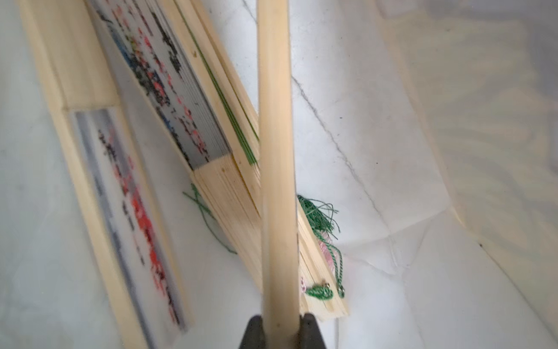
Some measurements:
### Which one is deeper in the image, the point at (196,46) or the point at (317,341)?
The point at (196,46) is deeper.

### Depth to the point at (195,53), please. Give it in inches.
The point at (195,53) sits about 5.6 inches away.

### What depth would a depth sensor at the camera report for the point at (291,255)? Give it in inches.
Roughly 3.4 inches from the viewpoint.

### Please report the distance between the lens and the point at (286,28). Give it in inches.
Close to 3.6 inches.

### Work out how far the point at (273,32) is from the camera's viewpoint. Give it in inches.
Around 3.6 inches.

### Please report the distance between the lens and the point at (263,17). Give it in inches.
Roughly 3.6 inches.

